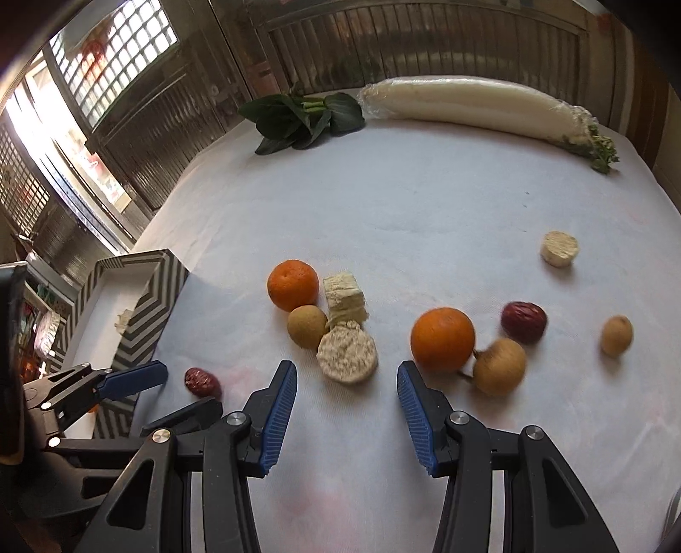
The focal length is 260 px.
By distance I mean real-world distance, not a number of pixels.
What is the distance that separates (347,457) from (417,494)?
4.0 centimetres

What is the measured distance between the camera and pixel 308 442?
0.123m

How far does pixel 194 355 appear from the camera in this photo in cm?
16.9

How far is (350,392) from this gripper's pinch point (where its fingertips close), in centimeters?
1.2

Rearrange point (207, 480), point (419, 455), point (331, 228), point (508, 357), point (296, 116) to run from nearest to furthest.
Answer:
point (207, 480)
point (419, 455)
point (508, 357)
point (331, 228)
point (296, 116)

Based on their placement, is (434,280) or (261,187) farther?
(261,187)

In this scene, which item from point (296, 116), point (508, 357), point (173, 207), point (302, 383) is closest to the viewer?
point (508, 357)

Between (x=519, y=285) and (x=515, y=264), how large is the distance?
17 mm

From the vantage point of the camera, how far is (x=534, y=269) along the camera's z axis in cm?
13.9

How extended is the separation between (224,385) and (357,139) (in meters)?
0.294

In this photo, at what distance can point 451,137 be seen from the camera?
9.31 inches

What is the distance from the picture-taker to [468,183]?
19.2cm

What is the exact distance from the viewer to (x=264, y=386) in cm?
14.5

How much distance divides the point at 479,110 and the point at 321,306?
28.9 centimetres

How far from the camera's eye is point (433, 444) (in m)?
0.068

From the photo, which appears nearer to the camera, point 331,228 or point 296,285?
point 296,285

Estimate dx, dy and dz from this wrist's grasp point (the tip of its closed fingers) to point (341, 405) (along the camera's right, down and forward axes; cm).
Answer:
(-0.2, 1.7, 0.1)

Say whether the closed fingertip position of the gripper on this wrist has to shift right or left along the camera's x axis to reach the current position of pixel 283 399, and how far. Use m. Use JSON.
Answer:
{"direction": "left", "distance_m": 0.025}

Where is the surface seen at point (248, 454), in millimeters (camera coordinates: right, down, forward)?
(-28, 45, 65)

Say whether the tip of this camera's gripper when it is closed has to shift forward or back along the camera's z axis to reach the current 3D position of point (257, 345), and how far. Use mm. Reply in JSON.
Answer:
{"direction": "forward", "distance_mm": 32}

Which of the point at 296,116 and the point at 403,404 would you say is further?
the point at 296,116

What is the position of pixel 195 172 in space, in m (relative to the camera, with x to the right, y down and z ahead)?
(-0.267, -0.234, 0.378)

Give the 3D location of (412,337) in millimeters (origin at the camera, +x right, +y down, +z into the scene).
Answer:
(33, 17, 121)

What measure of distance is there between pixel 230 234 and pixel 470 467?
254 millimetres

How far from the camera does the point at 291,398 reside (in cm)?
11.3

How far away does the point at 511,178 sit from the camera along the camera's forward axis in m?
0.184

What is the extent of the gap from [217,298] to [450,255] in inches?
6.93
